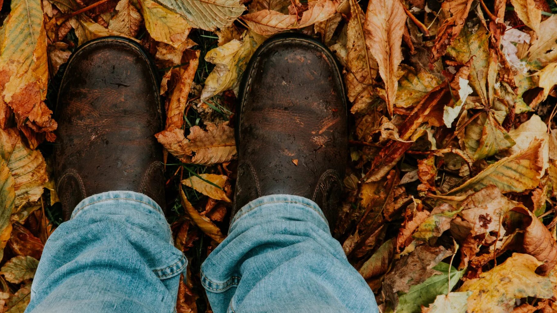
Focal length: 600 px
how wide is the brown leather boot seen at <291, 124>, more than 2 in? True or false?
true
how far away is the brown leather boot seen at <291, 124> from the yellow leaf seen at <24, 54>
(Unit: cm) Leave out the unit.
25.9
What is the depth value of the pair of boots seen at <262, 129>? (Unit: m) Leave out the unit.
0.581
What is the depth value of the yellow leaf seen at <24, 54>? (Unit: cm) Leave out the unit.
51.8
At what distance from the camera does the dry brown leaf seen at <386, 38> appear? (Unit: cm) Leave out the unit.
53.0
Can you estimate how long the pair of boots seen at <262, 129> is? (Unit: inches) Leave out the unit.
11.0
